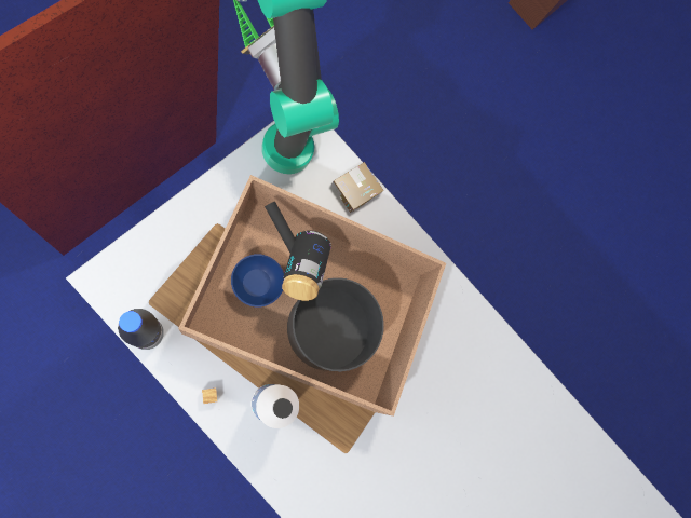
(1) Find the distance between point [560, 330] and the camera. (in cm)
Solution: 213.4 cm.
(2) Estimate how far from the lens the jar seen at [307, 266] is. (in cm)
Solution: 98.2 cm.
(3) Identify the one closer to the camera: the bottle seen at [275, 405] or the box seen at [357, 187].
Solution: The bottle.
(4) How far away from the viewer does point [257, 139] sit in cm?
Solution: 117.3 cm.
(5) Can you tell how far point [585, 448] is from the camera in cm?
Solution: 120.1 cm.
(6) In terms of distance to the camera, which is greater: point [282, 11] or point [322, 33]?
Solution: Point [322, 33].
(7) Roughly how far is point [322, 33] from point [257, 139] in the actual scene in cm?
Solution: 116.0 cm.
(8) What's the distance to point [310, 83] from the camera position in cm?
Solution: 93.8 cm.
